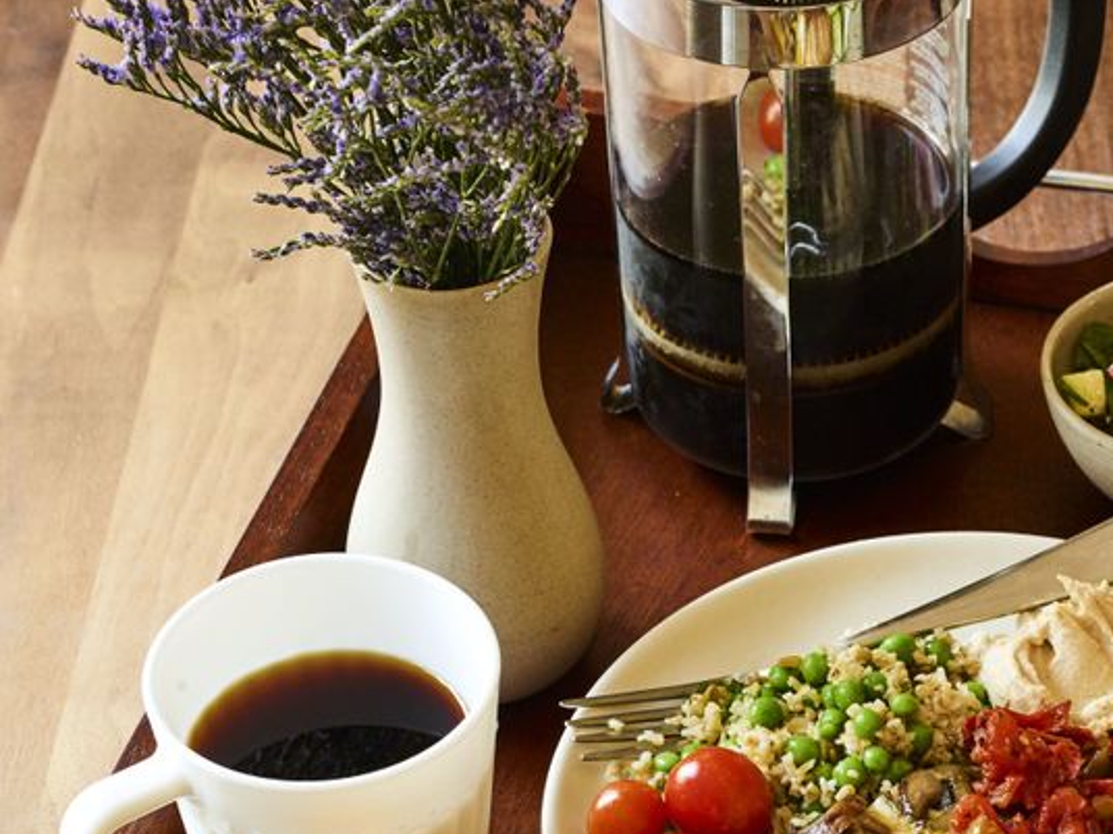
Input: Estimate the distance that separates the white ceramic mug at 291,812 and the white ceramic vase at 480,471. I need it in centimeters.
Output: Approx. 14.7cm
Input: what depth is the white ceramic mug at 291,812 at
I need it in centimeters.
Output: Approx. 87.8cm
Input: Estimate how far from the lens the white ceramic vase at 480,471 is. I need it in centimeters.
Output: Approx. 97.9cm
